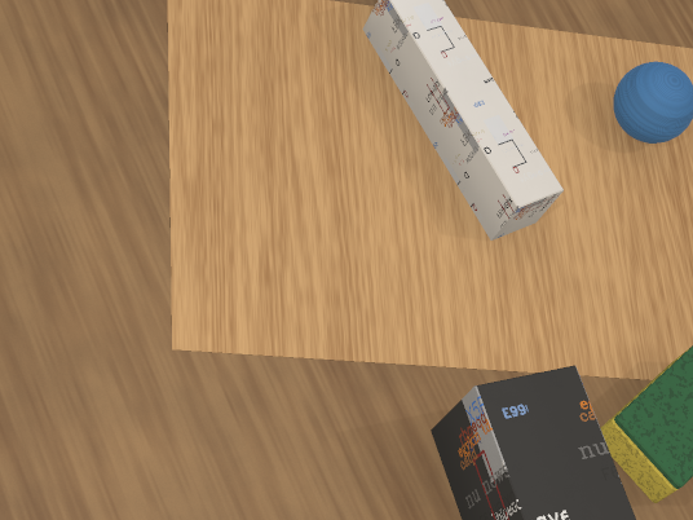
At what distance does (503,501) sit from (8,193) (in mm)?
346

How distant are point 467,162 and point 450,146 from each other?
0.018 m

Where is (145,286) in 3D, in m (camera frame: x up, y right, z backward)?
(-0.016, -0.121, -0.888)

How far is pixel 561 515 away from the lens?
0.818 m

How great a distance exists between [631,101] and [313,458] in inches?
13.60

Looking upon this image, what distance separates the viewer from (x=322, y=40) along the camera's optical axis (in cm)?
101.2

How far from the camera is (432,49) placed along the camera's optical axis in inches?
38.47

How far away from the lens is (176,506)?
0.831 metres

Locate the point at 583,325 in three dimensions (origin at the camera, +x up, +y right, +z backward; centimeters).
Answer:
(-4.3, 15.5, -97.0)

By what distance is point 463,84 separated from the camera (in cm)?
97.2

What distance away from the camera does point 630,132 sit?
1033 millimetres

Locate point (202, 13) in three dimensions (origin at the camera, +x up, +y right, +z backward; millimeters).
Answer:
(166, -97, -992)

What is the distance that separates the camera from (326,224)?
946 mm

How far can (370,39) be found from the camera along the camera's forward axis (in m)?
1.022

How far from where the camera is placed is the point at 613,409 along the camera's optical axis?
94.8 centimetres
